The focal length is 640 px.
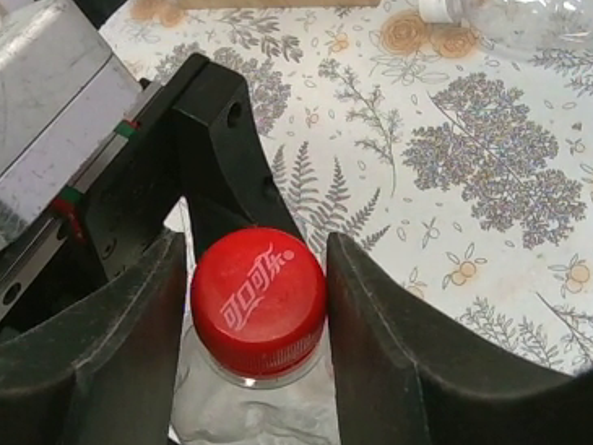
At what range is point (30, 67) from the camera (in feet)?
0.33

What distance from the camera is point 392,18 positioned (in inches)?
18.84

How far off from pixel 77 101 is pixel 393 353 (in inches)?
2.65

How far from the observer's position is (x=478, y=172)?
0.41 meters

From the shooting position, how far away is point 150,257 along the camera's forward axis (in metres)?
0.13

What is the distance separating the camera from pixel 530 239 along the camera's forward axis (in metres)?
0.38

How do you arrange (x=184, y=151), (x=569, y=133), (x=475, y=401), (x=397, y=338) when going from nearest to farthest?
(x=475, y=401), (x=397, y=338), (x=184, y=151), (x=569, y=133)

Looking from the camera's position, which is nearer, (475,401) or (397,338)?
(475,401)

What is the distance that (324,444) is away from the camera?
172 millimetres

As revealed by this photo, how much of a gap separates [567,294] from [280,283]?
0.28m

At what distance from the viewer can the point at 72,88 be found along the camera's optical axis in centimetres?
10.6

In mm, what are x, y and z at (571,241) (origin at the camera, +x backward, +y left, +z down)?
(-373, -156, 10)

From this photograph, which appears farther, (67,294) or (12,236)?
(67,294)

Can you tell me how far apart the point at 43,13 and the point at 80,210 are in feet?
0.21

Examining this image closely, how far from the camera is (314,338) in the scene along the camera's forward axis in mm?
130

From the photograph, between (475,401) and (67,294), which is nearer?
(475,401)

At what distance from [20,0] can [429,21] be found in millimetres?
478

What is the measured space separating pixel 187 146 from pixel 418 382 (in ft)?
0.42

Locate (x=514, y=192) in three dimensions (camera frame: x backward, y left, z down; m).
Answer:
(-0.396, -0.132, -0.019)

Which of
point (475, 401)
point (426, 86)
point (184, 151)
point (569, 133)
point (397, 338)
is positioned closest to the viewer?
point (475, 401)

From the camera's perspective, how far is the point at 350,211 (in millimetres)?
440

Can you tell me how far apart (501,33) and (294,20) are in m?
0.17

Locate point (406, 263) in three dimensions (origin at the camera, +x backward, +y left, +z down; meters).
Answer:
(-0.410, -0.069, 0.025)
